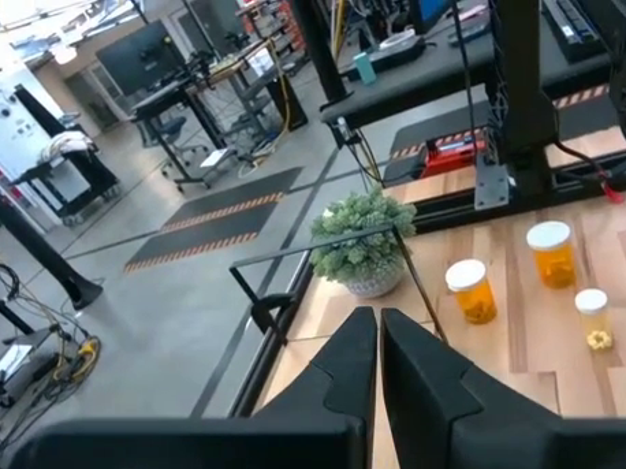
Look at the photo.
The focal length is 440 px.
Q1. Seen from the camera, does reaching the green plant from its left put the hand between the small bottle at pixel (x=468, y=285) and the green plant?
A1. no

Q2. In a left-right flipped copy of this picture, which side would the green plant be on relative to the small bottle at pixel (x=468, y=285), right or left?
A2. right

